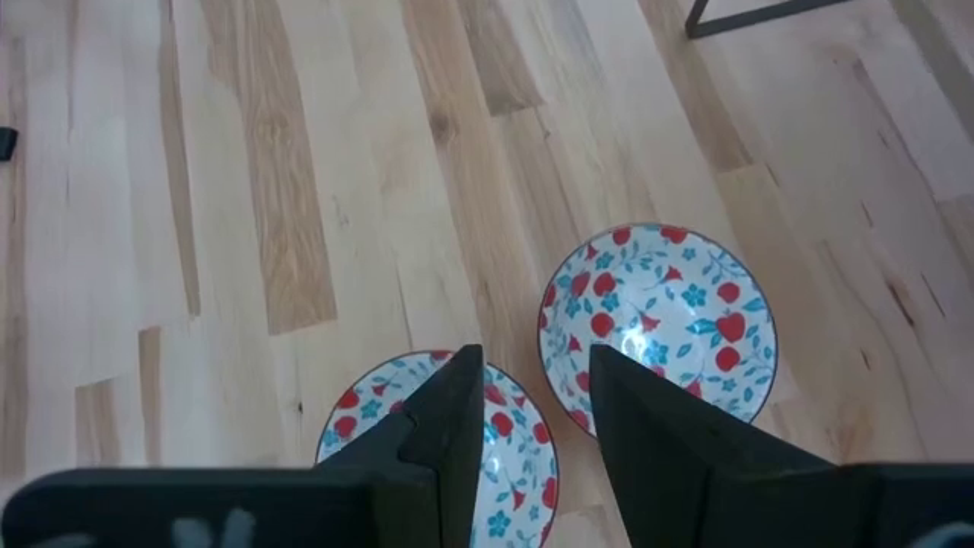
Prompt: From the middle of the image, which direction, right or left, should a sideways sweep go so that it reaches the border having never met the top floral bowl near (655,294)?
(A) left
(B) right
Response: A

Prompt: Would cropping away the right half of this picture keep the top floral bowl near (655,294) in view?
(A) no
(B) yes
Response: A

